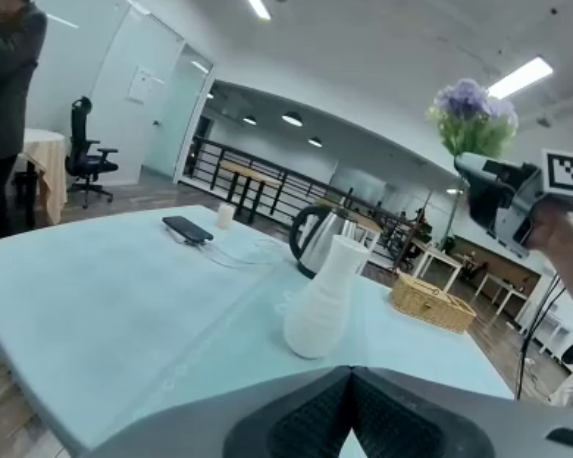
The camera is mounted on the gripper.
Camera-wise, the flowers seen at (470, 118) or the spot at (353, 96), which is closer?
I'd say the flowers seen at (470, 118).
What distance is there between the vase seen at (323, 306) and the flowers seen at (470, 118)?
0.359 m
How far into the scene is the spot at (388, 113), counting from the camera?
Somewhere near 3.137 m.
